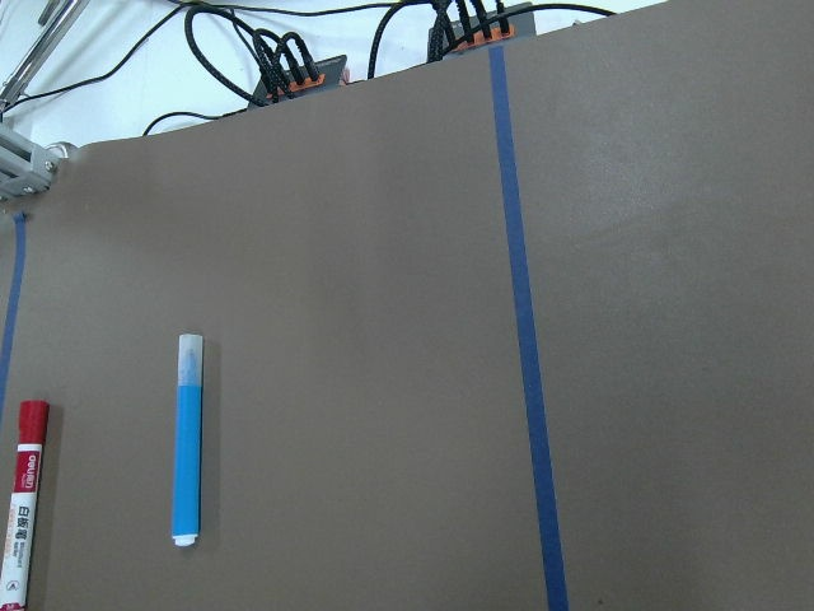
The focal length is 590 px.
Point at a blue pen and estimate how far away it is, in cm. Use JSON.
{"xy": [191, 344], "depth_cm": 39.8}
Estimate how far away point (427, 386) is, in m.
0.352
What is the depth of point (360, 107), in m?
0.423
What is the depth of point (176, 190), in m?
0.453
